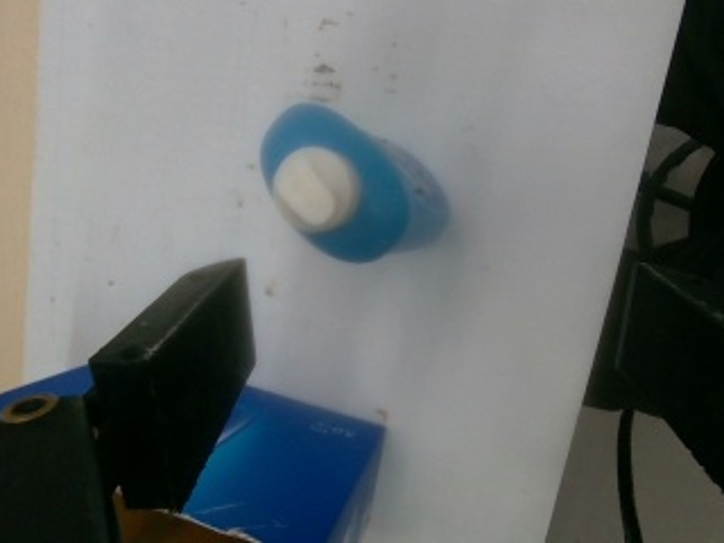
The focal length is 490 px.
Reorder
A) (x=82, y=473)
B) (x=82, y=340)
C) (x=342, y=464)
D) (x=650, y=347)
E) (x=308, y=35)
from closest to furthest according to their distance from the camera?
(x=82, y=473) < (x=650, y=347) < (x=342, y=464) < (x=308, y=35) < (x=82, y=340)

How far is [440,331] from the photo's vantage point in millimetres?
377

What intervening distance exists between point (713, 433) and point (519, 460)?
0.330 metres

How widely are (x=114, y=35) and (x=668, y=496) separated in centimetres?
115.6

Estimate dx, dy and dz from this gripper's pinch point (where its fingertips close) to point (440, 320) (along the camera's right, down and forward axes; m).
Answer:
(0.045, 0.030, 0.263)

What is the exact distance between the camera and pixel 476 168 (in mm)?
353

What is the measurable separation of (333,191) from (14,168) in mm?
426

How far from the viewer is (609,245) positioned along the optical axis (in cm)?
33.5

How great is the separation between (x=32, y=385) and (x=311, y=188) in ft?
0.991

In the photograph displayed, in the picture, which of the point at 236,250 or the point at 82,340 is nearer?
the point at 236,250

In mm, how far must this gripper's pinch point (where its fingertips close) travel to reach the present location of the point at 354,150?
109

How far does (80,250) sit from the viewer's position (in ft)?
1.505

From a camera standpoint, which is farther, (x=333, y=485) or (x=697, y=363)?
(x=333, y=485)

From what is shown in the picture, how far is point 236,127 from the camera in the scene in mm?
401

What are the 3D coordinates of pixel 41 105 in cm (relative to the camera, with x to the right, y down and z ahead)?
(-28.5, -14.8, 45.0)

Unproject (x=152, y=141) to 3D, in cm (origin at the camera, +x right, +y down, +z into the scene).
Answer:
(-17.6, -11.0, 42.3)

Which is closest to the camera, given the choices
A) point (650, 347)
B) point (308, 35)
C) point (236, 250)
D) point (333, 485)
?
point (650, 347)

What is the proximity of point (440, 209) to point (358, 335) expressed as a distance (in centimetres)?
12.1

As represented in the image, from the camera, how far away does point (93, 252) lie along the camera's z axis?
45.5 centimetres

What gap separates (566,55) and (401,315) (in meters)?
0.220

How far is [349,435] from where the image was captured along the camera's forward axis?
378 millimetres

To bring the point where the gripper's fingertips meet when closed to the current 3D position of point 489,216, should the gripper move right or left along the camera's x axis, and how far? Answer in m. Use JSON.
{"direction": "right", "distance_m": 0.078}

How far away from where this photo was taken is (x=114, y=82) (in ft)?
1.398

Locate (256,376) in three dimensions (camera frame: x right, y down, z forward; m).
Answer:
(-0.089, 0.090, 0.425)

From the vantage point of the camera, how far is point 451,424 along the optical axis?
38.4 cm

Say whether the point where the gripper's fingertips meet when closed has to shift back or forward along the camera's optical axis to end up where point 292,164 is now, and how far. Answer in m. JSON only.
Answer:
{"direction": "forward", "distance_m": 0.076}

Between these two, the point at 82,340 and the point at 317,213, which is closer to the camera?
the point at 317,213
